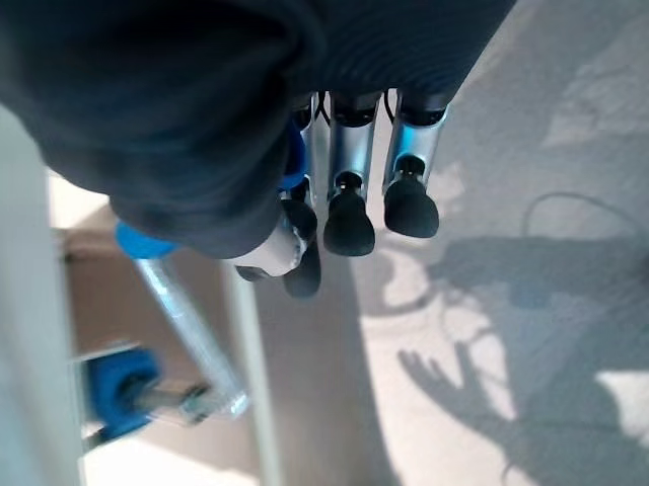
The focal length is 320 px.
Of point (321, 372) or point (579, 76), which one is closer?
point (579, 76)

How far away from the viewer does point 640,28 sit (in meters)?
0.361

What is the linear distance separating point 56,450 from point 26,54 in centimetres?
18.9

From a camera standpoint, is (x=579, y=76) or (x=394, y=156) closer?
(x=394, y=156)

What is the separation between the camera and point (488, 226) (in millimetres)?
459

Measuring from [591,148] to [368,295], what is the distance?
1.184ft

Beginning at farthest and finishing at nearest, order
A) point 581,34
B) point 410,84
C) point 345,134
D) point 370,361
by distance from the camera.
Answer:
point 370,361 → point 581,34 → point 345,134 → point 410,84

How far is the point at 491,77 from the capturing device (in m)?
0.444

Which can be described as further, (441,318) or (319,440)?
(319,440)

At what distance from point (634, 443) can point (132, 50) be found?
608mm

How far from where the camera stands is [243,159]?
0.062 m

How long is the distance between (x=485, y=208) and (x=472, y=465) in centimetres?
39.3

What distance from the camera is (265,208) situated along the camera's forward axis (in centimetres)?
7.8

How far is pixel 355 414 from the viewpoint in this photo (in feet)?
1.985

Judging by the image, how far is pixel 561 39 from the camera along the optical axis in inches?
15.71

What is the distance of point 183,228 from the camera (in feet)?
0.241

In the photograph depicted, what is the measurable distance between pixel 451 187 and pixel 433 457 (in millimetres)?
434

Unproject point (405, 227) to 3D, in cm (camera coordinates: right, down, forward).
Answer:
(3.6, -1.2, 12.2)

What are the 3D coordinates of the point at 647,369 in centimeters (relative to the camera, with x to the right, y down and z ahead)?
(40.7, 13.5, 38.0)

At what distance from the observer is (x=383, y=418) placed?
57.2cm

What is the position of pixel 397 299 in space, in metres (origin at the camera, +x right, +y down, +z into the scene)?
(0.147, 0.070, 0.541)

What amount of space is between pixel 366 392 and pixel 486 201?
0.381m

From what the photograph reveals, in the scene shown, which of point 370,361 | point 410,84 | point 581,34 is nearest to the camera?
point 410,84
